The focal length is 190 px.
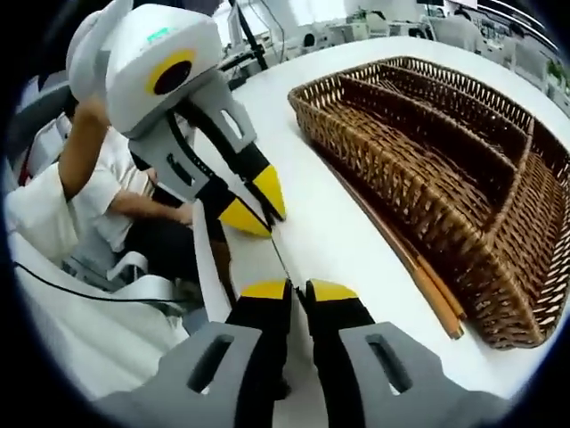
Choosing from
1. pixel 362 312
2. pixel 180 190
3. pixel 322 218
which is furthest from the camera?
pixel 322 218

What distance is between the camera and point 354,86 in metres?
0.209

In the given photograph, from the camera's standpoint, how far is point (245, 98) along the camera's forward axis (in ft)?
1.446

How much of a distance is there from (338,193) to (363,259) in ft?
0.220

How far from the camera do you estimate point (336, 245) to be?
0.140 metres

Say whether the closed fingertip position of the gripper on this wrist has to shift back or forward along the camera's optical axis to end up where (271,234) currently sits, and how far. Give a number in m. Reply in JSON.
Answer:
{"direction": "forward", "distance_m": 0.034}

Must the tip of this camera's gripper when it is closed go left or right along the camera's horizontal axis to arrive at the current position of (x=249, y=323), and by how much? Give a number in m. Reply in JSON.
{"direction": "left", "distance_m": 0.029}

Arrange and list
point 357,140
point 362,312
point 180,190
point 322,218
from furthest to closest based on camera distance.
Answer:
point 322,218 → point 357,140 → point 180,190 → point 362,312

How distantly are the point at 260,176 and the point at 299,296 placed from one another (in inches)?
3.67

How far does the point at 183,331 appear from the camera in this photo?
0.243 meters

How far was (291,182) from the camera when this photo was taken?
197 mm

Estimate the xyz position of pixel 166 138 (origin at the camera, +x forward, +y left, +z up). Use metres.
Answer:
(0.095, 0.080, 0.040)

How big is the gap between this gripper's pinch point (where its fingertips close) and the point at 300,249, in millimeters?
27

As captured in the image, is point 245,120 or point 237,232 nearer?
point 245,120

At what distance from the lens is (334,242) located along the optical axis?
142 millimetres

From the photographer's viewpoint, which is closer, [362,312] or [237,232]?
[362,312]

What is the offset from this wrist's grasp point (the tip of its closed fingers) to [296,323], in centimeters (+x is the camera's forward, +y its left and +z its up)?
(-1.5, 0.9, -3.0)

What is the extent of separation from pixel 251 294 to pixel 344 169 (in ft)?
0.461

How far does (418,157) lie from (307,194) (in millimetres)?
120

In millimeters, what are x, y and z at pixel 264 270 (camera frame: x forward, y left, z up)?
(144, 23, -55)

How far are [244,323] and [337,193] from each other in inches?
5.32

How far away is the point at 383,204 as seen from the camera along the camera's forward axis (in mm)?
141

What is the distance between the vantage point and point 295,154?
0.733ft

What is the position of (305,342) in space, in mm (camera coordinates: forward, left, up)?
(101, -8, -95)

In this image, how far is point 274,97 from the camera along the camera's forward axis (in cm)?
37.1

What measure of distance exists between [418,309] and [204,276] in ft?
0.589

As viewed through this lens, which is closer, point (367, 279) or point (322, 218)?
point (367, 279)
